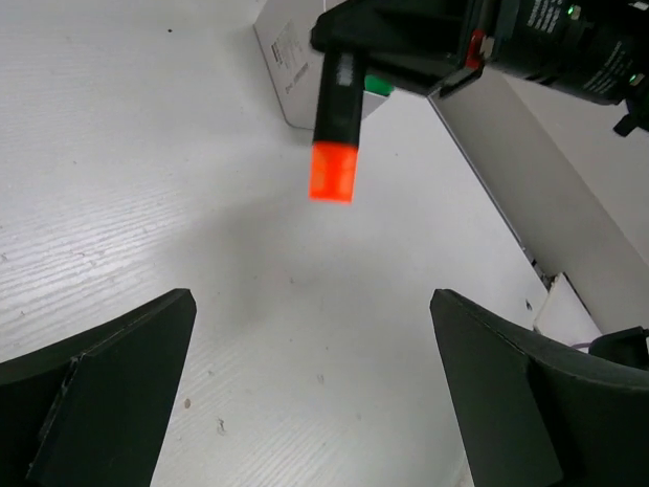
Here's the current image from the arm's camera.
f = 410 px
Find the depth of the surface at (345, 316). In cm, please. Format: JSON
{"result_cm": 36.9}
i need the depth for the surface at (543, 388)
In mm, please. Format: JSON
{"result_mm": 71}
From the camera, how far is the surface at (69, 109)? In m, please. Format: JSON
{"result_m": 0.291}
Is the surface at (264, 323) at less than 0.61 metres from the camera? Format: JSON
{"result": true}
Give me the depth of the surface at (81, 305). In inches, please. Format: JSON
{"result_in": 9.6}
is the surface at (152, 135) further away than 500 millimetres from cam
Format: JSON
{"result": false}
